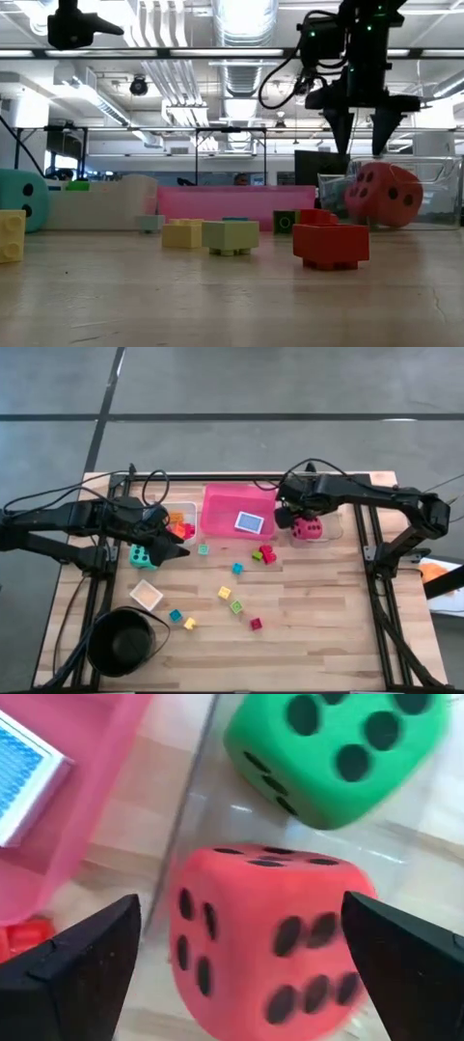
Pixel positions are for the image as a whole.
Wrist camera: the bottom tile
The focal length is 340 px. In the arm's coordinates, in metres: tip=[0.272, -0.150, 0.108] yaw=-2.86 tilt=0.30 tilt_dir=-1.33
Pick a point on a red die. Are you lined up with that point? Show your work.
Red die: pixel (266, 934)
Where the gripper would land: (243, 897)
Offset right in the image ~ 0.009 m
Offset up in the image ~ -0.014 m
Image right, in the arm's axes = (cos(yaw), sin(yaw)) = (cos(-2.86), sin(-2.86)) = (-0.961, -0.278)
Image up, in the arm's axes = (-sin(yaw), cos(yaw)) = (0.278, -0.961)
Move = offset right * image right + offset up * image up = 0.009 * (-0.961, -0.278) + (-0.014) * (0.278, -0.961) = (-0.013, 0.011) m
Target = tip + move = (0.272, -0.150) + (-0.013, 0.011) = (0.259, -0.139) m
Length of the move = sqrt((-0.013)**2 + 0.011**2) = 0.017 m
Lined up (within 0.02 m)? 0.017 < 0.02, so yes
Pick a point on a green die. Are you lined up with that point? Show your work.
Green die: pixel (337, 738)
Where the gripper would land: (243, 897)
Offset right in the image ~ 0.042 m
Offset up in the image ~ 0.067 m
Image right, in the arm's axes = (cos(yaw), sin(yaw)) = (cos(-2.86), sin(-2.86)) = (-0.961, -0.278)
Image up, in the arm's axes = (-sin(yaw), cos(yaw)) = (0.278, -0.961)
Move = offset right * image right + offset up * image up = 0.042 * (-0.961, -0.278) + 0.067 * (0.278, -0.961) = (-0.022, -0.076) m
Target = tip + move = (0.272, -0.150) + (-0.022, -0.076) = (0.250, -0.226) m
Length of the move = sqrt((-0.022)**2 + (-0.076)**2) = 0.079 m
Lined up (within 0.02 m)? 0.079 >= 0.02, so no
